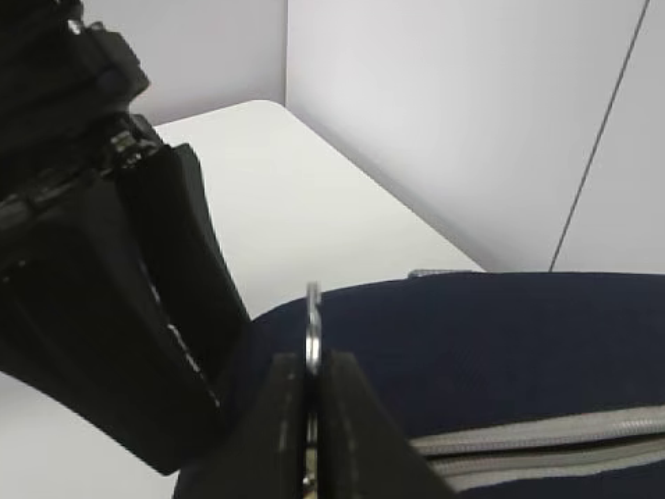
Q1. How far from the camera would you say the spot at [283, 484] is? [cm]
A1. 7.7 cm.

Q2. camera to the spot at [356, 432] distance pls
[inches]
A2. 3.5 in.

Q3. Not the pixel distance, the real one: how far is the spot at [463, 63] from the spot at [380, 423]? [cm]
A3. 51.8 cm.

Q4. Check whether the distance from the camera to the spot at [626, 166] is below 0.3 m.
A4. No.

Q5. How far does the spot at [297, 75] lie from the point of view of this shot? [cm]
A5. 78.7 cm.

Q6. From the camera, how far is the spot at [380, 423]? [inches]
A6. 3.6 in.

